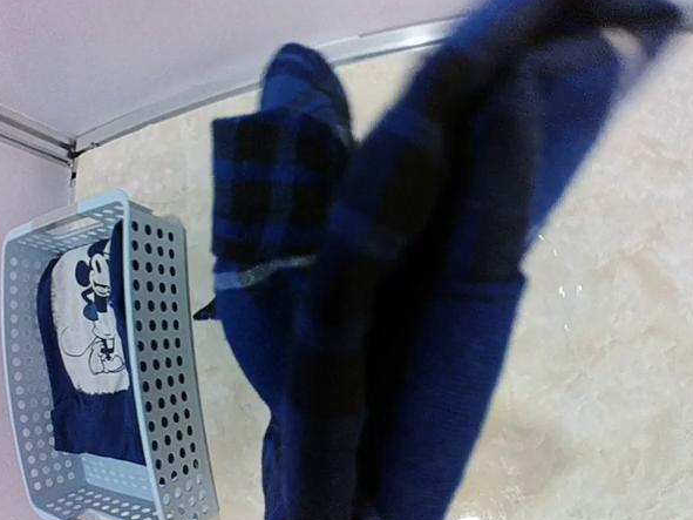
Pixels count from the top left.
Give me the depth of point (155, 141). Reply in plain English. Its depth is about 0.369 meters.
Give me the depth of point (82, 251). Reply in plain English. Its depth is about 0.344 meters.
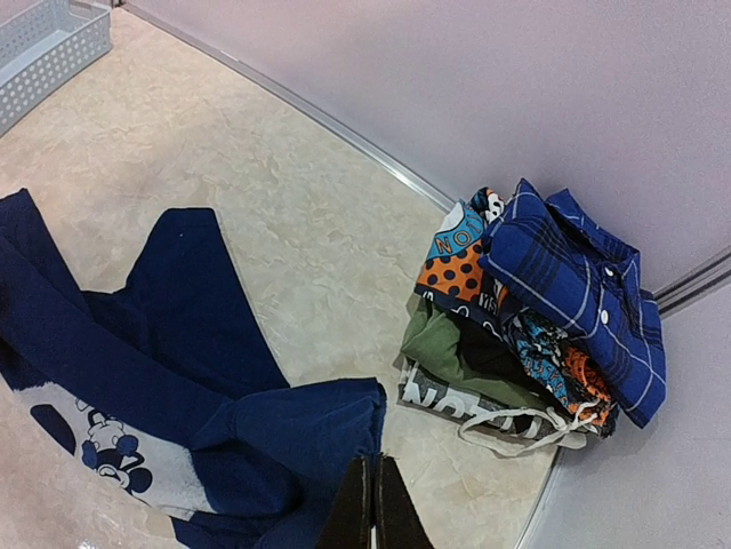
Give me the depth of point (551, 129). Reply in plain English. Its depth is about 0.405 meters.
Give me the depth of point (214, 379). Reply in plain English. Its depth is about 0.347 meters.
